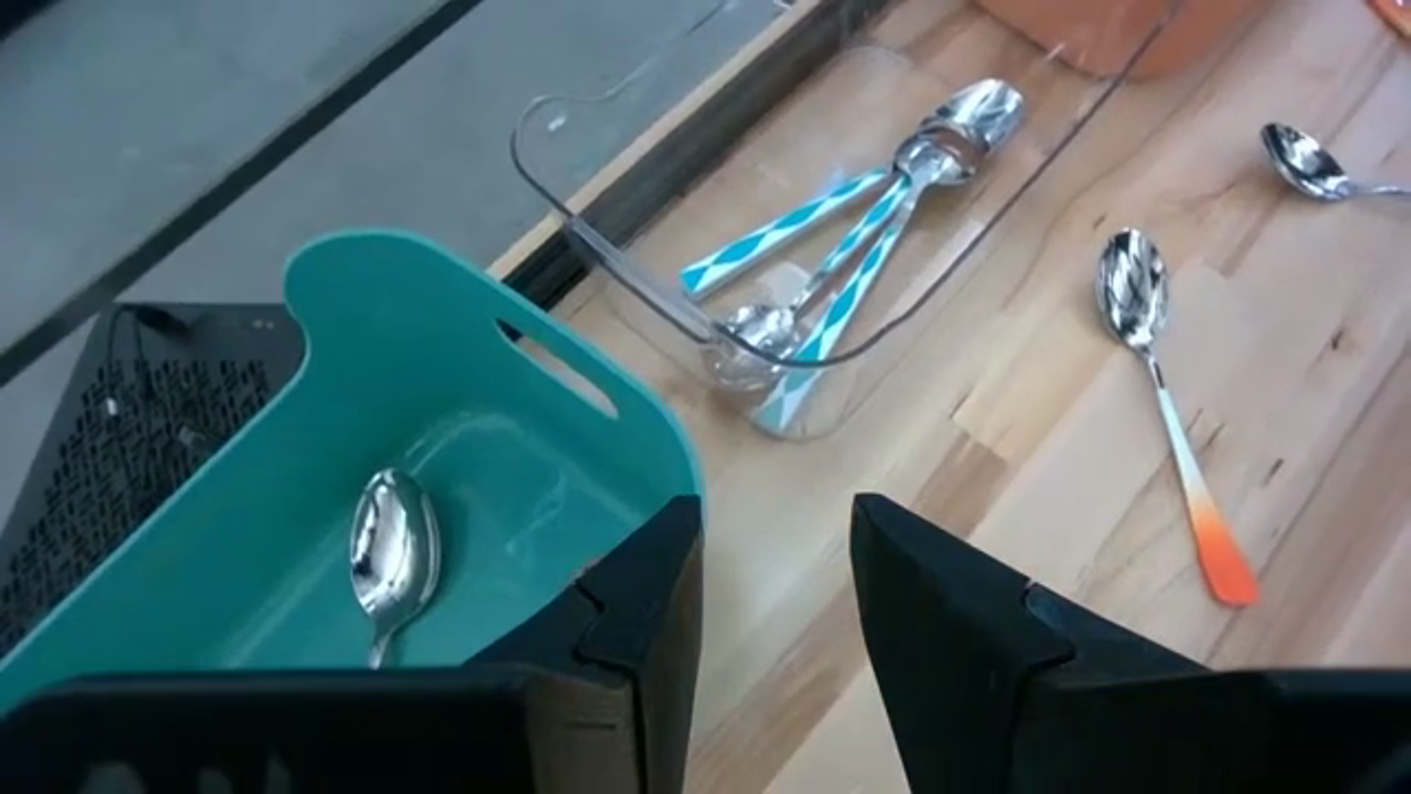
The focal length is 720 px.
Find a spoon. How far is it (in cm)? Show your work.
Pixel: (1134, 301)
Endpoints: (1116, 234), (1223, 600)
Apparent size = sqrt((1223 - 1116)^2 + (600 - 234)^2) = 381 px
True size ≈ 16.6 cm
Depth = focal length * true size / apparent size = 720 * 16.6 / 381 = 31.4 cm
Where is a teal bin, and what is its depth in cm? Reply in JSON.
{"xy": [424, 395], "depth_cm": 32.2}
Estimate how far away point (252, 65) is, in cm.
166.4
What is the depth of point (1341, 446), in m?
0.31
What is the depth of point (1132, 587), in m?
0.29
